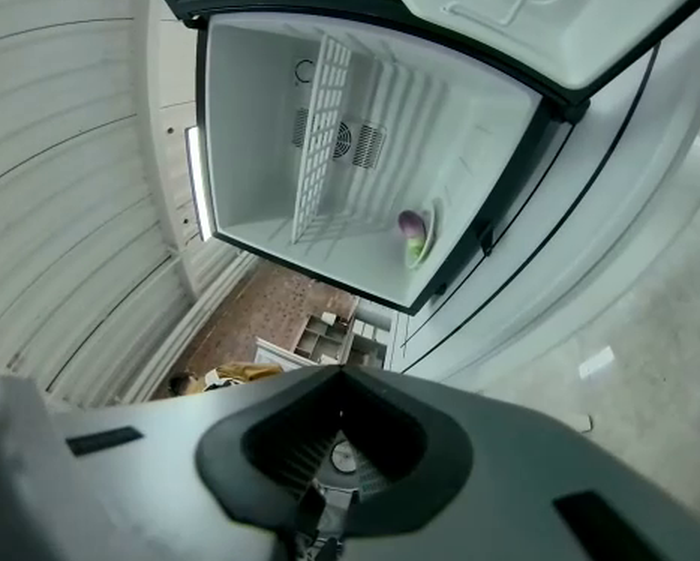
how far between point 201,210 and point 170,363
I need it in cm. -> About 184.2cm.
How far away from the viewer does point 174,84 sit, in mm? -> About 1217mm.
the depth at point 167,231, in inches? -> About 75.9in.
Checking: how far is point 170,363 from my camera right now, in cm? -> About 221.7cm.
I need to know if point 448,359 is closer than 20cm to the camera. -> No.
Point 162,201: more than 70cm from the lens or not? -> Yes.
